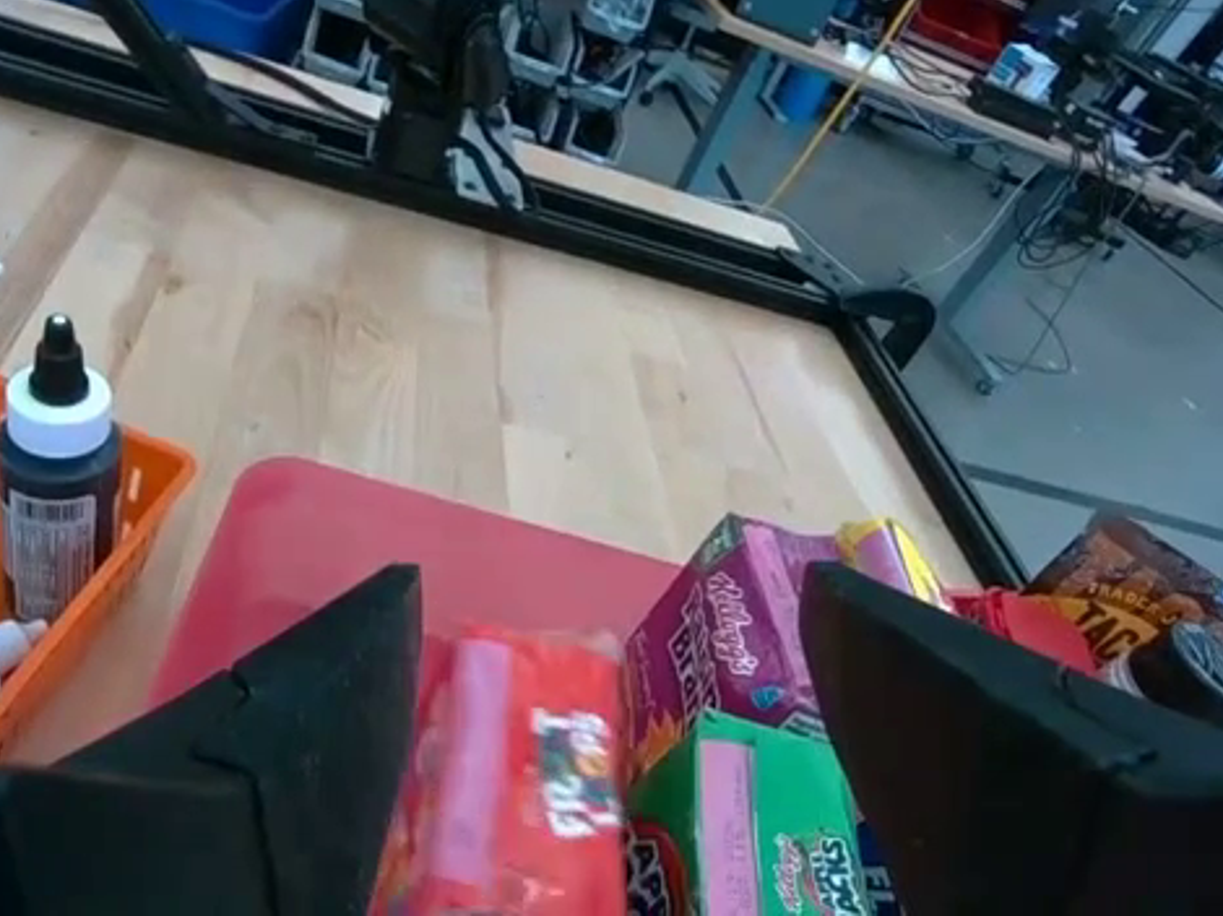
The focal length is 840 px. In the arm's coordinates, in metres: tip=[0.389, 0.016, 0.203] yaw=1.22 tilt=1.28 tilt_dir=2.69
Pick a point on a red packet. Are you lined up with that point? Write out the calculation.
Red packet: at (529, 758)
Going straight down, the gripper lands at: (448, 879)
Error right in the image ≈ 0.015 m
Error up in the image ≈ 0.027 m
Image right, in the arm's axes = (cos(yaw), sin(yaw)) = (cos(1.22), sin(1.22)) = (0.344, 0.939)
Image up, in the arm's axes = (-sin(yaw), cos(yaw)) = (-0.939, 0.344)
Move = error right × image right + error up × image up = 0.015 × (0.344, 0.939) + 0.027 × (-0.939, 0.344) = (-0.020, 0.023) m
Goal = tip + move = (0.389, 0.016) + (-0.020, 0.023) = (0.369, 0.039) m
Length of the move = √((-0.020)² + 0.023²) = 0.030 m
Lined up (within 0.02 m)? 0.030 ≥ 0.02, so no
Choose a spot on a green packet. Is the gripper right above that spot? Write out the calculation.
Green packet: at (763, 813)
Going straight down, the gripper lands at: (448, 879)
Error right in the image ≈ 0.071 m
Error up in the image ≈ 0.024 m
Image right, in the arm's axes = (cos(yaw), sin(yaw)) = (cos(1.22), sin(1.22)) = (0.344, 0.939)
Image up, in the arm's axes = (-sin(yaw), cos(yaw)) = (-0.939, 0.344)
Move = error right × image right + error up × image up = 0.071 × (0.344, 0.939) + 0.024 × (-0.939, 0.344) = (0.002, 0.075) m
Goal = tip + move = (0.389, 0.016) + (0.002, 0.075) = (0.391, 0.091) m
Length of the move = √(0.002² + 0.075²) = 0.075 m
Lined up (within 0.02 m)? 0.075 ≥ 0.02, so no
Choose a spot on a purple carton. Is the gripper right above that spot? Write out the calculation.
Purple carton: at (748, 628)
Going straight down, the gripper lands at: (448, 879)
Error right in the image ≈ 0.084 m
Error up in the image ≈ 0.085 m
Image right, in the arm's axes = (cos(yaw), sin(yaw)) = (cos(1.22), sin(1.22)) = (0.344, 0.939)
Image up, in the arm's axes = (-sin(yaw), cos(yaw)) = (-0.939, 0.344)
Move = error right × image right + error up × image up = 0.084 × (0.344, 0.939) + 0.085 × (-0.939, 0.344) = (-0.051, 0.108) m
Goal = tip + move = (0.389, 0.016) + (-0.051, 0.108) = (0.338, 0.124) m
Length of the move = √((-0.051)² + 0.108²) = 0.119 m
Lined up (within 0.02 m)? 0.119 ≥ 0.02, so no
